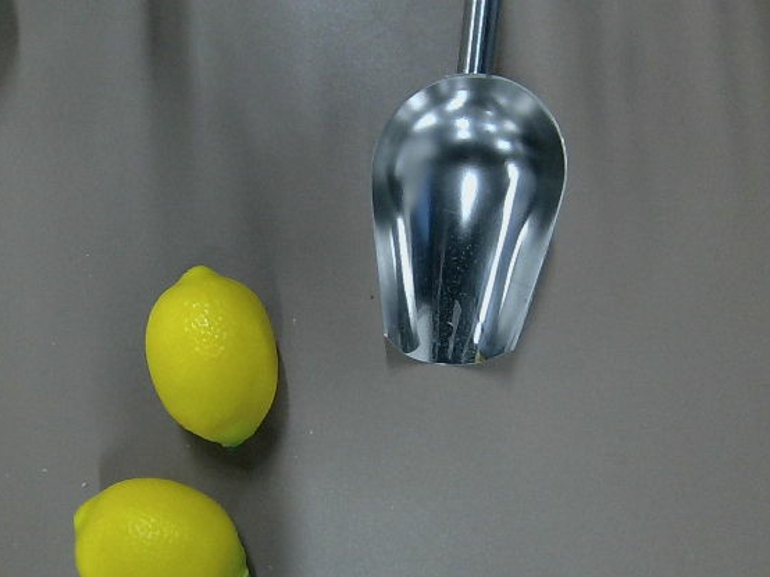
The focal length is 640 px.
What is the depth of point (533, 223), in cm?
32.7
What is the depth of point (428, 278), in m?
0.339
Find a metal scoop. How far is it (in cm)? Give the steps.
Position in the image: (469, 170)
Edges: (373, 182), (563, 182)
Size in pixels = 563 - 373 = 190 px
Real size ≈ 9.5 cm
Depth = focal length × real size / size in pixels = 640 × 9.5 / 190 = 32.0 cm
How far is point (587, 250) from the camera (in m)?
0.358
